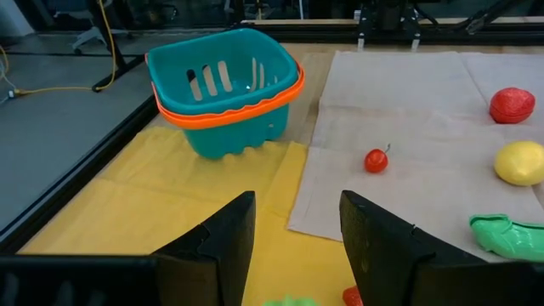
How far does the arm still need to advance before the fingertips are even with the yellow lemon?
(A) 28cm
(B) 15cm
B
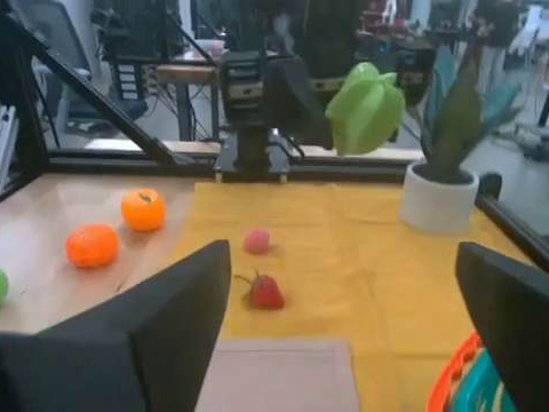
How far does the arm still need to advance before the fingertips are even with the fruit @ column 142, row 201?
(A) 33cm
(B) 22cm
A
